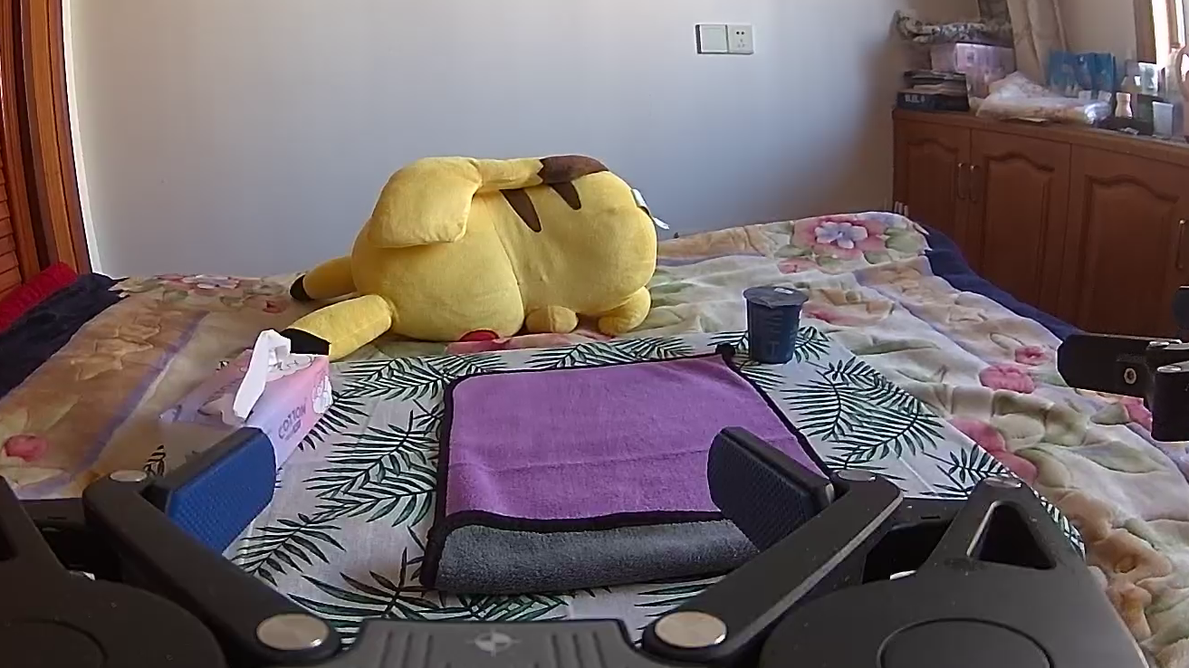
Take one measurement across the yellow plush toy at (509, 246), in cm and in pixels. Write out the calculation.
Real span ≈ 46.7 cm
Endpoints: (325, 263), (656, 234)
Apparent span = √((656 − 325)² + (263 − 234)²) = 332 px
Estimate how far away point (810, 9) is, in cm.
174.4
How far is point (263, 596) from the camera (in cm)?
6.5
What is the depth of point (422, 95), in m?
1.787
